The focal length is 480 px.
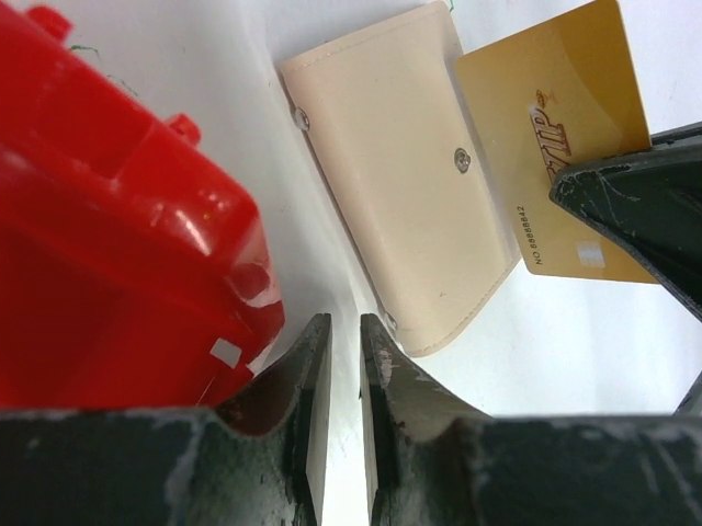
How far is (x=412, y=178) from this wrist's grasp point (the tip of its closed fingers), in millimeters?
52

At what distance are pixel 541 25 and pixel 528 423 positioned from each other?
0.131m

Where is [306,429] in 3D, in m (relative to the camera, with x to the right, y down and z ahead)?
(-0.006, 0.023, 0.064)

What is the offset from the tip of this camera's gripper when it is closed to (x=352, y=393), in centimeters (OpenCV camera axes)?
(0.3, 2.5, 1.1)

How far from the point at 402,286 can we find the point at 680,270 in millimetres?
78

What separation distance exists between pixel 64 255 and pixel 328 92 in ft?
0.267

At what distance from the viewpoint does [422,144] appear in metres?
0.157

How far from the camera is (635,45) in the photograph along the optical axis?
28.5 centimetres

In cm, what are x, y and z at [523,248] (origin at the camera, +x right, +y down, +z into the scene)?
(6.5, -0.6, 17.9)

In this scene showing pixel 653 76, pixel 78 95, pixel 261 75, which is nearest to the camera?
pixel 78 95

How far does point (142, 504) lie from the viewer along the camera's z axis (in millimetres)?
29

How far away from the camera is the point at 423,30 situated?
0.158 meters

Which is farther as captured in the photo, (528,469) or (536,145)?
(536,145)

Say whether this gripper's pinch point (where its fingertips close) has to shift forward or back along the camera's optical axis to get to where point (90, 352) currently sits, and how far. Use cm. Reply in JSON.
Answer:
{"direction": "back", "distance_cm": 4.6}

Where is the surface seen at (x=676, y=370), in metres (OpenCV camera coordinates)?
(0.257, 0.085, 0.370)

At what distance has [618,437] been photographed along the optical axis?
0.104 ft

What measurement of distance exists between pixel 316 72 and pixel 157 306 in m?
0.078

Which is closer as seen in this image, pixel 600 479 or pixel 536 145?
pixel 600 479

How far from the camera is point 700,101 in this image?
1.198 ft

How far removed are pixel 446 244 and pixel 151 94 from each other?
102 millimetres

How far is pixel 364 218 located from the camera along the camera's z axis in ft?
0.488

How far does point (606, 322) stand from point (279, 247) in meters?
0.229

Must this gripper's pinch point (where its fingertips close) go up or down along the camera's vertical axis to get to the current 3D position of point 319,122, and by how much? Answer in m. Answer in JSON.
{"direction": "up", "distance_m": 0.060}

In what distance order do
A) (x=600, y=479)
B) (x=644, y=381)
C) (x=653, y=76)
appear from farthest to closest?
1. (x=644, y=381)
2. (x=653, y=76)
3. (x=600, y=479)

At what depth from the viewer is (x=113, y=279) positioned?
0.347ft

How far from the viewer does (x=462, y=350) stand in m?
0.197

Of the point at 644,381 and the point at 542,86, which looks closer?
the point at 542,86
